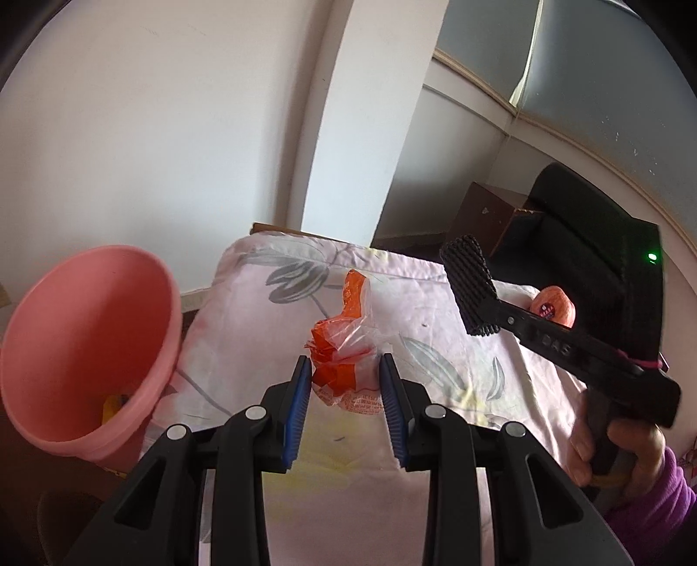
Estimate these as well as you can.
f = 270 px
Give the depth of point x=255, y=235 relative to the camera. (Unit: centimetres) 32.5
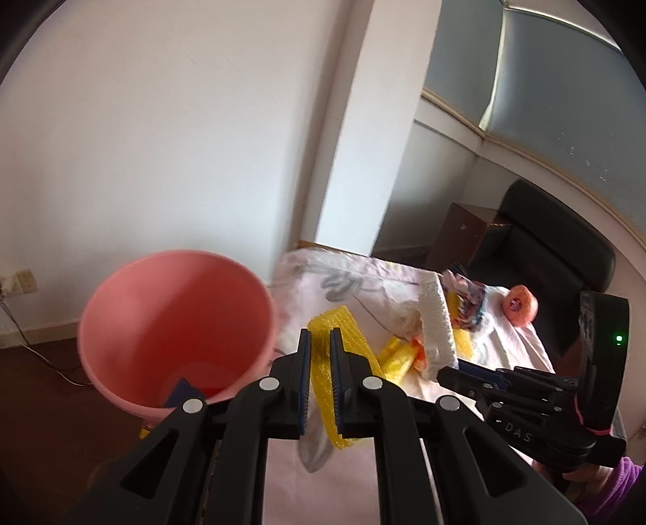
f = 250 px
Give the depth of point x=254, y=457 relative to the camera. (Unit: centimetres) 4.7
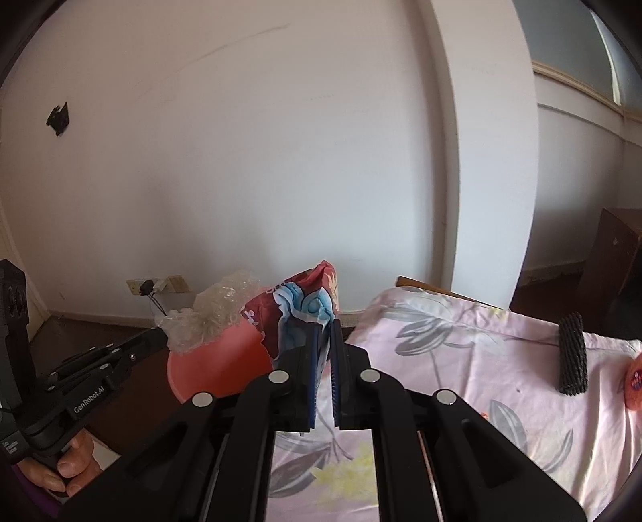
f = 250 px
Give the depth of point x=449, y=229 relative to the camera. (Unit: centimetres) 65.9
